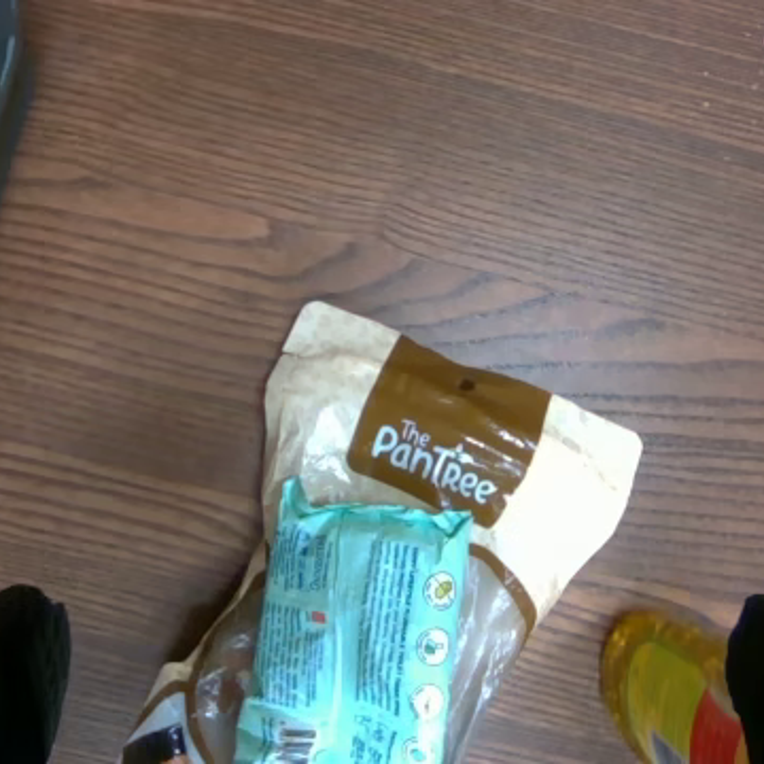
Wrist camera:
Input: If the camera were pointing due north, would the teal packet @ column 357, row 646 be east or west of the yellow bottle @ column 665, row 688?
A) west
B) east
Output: A)
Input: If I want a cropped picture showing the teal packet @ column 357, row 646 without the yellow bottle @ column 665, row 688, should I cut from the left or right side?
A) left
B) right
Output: B)
